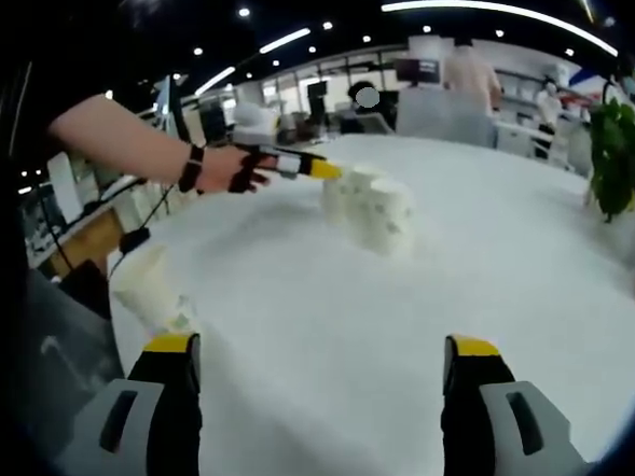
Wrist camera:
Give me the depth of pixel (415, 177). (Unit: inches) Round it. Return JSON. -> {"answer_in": 20}
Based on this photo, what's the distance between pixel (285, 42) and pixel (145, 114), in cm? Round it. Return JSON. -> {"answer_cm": 398}
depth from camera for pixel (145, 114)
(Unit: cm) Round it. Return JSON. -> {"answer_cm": 405}
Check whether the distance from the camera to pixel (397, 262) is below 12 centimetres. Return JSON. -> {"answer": false}
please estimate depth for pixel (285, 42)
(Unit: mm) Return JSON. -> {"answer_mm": 3378}
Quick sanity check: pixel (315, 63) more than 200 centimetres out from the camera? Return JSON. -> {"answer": true}
